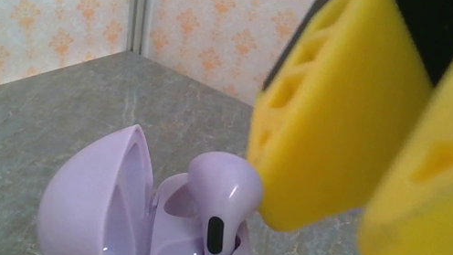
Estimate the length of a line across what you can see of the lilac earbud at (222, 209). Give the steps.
Real size ~ 1.2 cm
Edge pixels: (200, 215), (259, 201)
Size in the image = sqrt((259 - 200)**2 + (215 - 201)**2) = 61 px
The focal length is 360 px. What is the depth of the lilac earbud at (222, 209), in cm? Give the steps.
Distance from the camera = focal length * real size / size in the image = 360 * 1.2 / 61 = 7.1 cm
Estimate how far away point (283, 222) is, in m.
0.080
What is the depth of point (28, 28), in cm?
63.1
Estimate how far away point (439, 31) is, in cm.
8.9
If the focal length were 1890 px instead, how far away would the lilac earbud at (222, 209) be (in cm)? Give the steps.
Distance from the camera = focal length * real size / size in the image = 1890 * 1.2 / 61 = 37.2 cm
